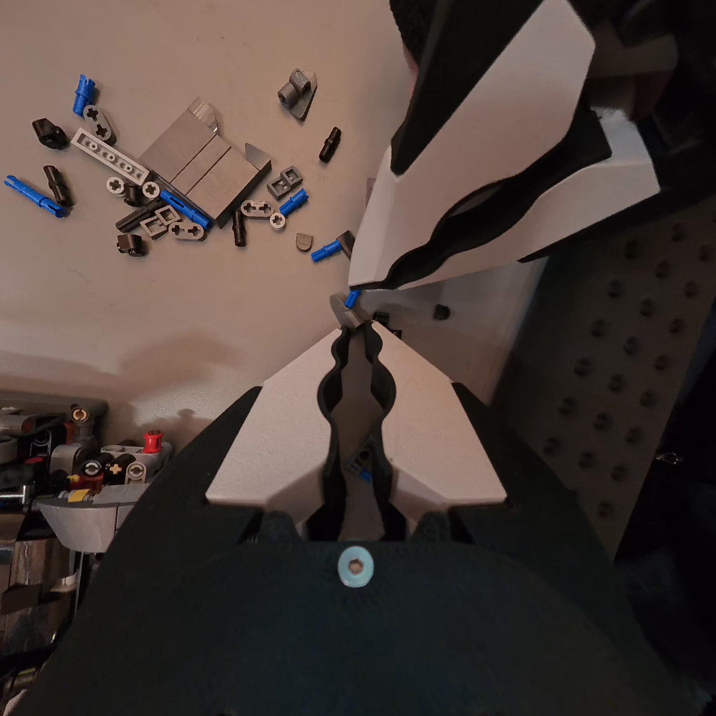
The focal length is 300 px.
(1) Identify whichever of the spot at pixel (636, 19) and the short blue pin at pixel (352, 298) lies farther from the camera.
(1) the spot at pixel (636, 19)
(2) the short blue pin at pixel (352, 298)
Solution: 2
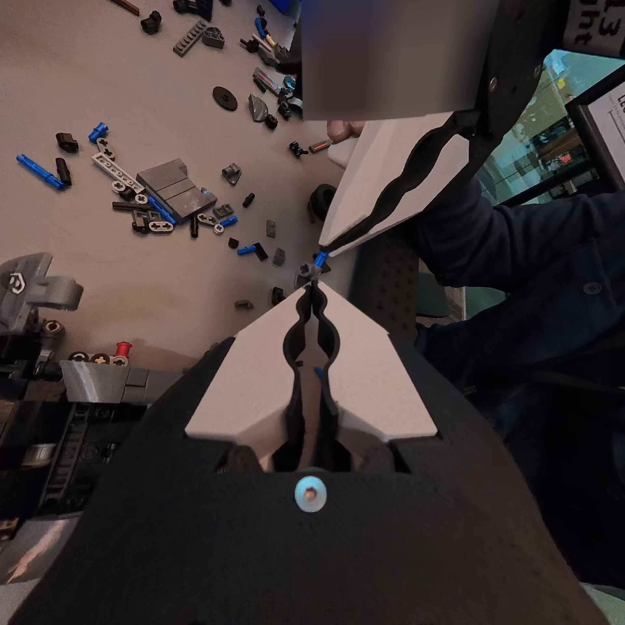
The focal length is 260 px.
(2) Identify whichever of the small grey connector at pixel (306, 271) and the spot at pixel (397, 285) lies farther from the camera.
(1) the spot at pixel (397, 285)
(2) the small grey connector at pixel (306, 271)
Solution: 1
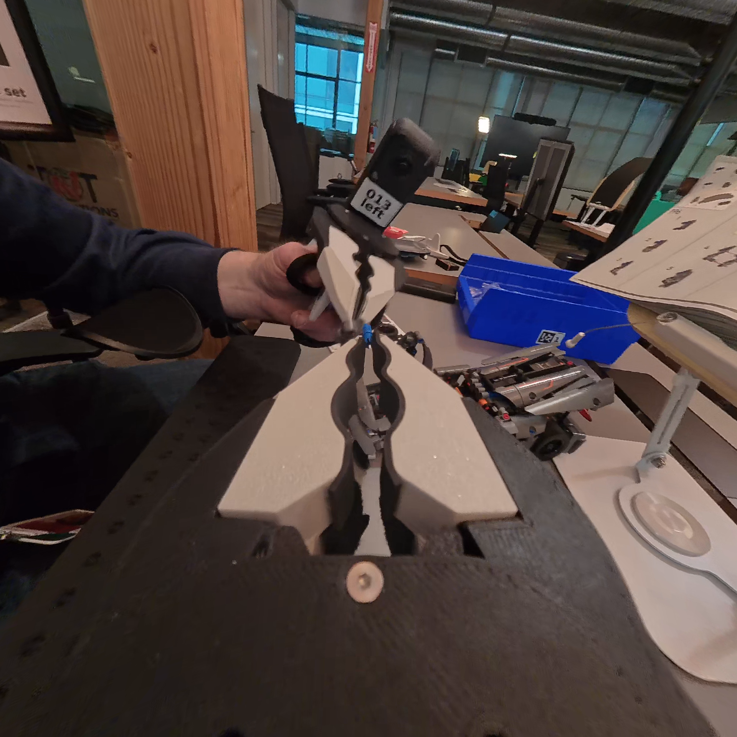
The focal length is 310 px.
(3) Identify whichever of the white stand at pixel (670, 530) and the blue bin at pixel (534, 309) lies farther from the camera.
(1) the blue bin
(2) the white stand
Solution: 1
